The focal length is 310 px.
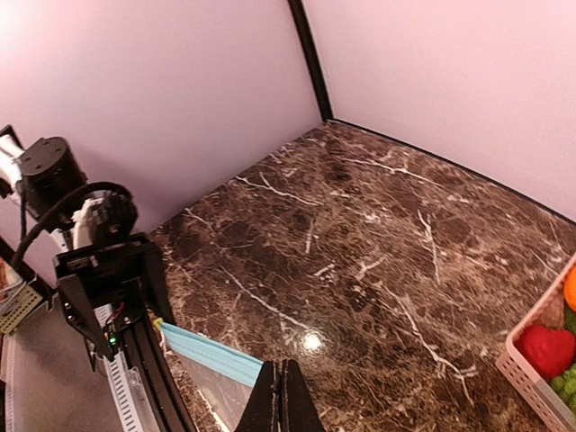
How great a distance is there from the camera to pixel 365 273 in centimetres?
49.0

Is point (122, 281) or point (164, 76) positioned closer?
point (122, 281)

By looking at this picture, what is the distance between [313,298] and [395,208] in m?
0.242

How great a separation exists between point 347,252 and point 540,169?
420mm

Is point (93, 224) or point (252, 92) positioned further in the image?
point (252, 92)

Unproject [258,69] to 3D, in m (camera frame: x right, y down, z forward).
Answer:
(-0.058, -0.405, 0.785)

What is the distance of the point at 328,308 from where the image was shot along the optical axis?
465 mm

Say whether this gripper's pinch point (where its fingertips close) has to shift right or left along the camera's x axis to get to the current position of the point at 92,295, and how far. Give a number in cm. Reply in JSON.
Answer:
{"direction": "left", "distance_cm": 18.6}

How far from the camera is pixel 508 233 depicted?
442 millimetres

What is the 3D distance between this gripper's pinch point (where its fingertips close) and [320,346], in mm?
360

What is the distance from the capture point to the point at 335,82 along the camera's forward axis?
0.846 meters

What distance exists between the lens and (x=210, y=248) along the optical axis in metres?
0.649

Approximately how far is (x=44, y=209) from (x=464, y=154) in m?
0.751

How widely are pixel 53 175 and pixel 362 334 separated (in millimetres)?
432

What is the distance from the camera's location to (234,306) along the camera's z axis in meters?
0.520

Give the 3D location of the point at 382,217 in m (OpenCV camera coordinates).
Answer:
(0.196, 0.001, 0.568)

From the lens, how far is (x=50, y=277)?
69.2cm

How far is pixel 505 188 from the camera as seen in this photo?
51.8cm

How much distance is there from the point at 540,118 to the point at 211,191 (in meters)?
0.795

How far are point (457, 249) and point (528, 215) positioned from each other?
17.8 cm

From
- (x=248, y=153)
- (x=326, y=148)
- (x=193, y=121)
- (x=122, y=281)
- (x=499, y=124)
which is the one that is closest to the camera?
(x=122, y=281)

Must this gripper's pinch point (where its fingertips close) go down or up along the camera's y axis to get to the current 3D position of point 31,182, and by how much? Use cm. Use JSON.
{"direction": "up", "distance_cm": 8.4}

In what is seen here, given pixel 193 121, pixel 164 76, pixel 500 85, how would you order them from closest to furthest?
1. pixel 500 85
2. pixel 164 76
3. pixel 193 121

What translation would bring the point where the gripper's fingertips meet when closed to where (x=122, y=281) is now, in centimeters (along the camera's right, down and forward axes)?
(-16.0, 1.4, 18.9)

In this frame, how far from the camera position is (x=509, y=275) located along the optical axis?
389 mm

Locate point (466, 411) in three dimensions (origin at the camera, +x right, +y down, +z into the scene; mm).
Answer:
(234, 243, 283)
